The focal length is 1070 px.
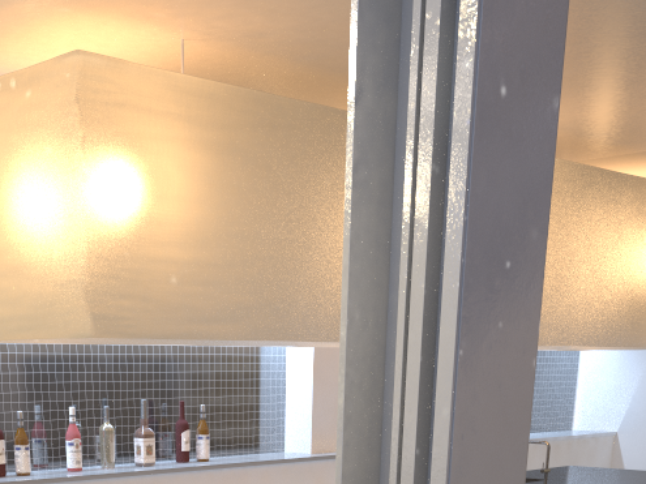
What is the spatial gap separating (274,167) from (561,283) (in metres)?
1.04

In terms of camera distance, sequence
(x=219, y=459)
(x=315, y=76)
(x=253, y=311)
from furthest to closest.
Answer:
(x=219, y=459)
(x=315, y=76)
(x=253, y=311)

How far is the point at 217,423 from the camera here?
363cm

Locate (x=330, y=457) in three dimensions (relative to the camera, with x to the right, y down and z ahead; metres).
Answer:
(0.04, 0.66, 3.71)

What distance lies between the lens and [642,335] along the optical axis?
3303 mm

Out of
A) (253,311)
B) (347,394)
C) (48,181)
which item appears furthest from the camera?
(253,311)

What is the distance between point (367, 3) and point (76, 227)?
77cm

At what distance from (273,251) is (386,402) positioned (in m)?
0.95

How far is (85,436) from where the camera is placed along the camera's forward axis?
3.24 metres

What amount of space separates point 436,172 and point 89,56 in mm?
896

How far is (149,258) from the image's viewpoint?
6.59 feet

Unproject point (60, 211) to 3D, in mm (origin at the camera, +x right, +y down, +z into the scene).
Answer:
(-435, -53, 1966)

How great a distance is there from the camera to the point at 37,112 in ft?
6.55

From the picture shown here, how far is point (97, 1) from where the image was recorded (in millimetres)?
1944

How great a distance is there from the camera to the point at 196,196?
2.10 metres

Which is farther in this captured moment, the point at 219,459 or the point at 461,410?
the point at 219,459

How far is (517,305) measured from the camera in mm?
1252

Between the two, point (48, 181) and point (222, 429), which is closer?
point (48, 181)

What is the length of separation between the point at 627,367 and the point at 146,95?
361cm

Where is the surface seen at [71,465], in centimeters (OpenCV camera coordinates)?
(-70, 56, 308)

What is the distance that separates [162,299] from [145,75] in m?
0.34

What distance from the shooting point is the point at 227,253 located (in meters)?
2.14
